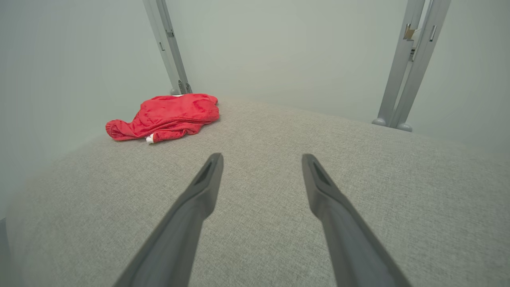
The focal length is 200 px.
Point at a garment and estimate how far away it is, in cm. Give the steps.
Location: (165, 116)
Opposite edges: (105, 128), (218, 108)
Size in the image = sqrt((218 - 105)**2 + (128 - 108)**2) = 115 px
Actual size ~ 23.2 cm
Depth = focal length * actual size / size in the image = 200 * 23.2 / 115 = 40.3 cm
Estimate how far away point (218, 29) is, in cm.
81.9
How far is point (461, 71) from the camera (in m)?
0.445
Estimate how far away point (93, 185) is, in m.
0.304
